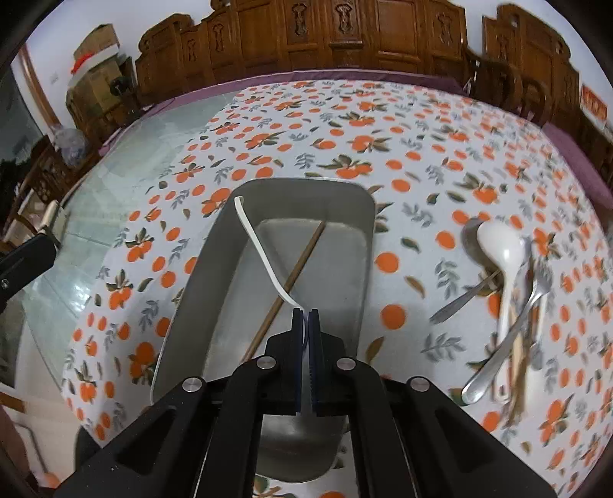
**Please tell me whether the grey tray seen at [356, 214] or the surface at [428, 311] is farther from the camera.**
The grey tray seen at [356, 214] is the farther one.

**is the surface at [275, 417] more distant from the lens than the surface at [131, 307]
(Y/N)**
N.

**Can you tell if the surface at [485, 164] is more than 48 centimeters away from the camera? (Y/N)**
N.

**How far into the scene is the surface at [194, 87], counting from the camera in centimetres?**
Looks like 109.0 centimeters.

**the depth at the surface at [307, 196] in centimetres?**
The camera is 20.3 centimeters from the surface at [307, 196].

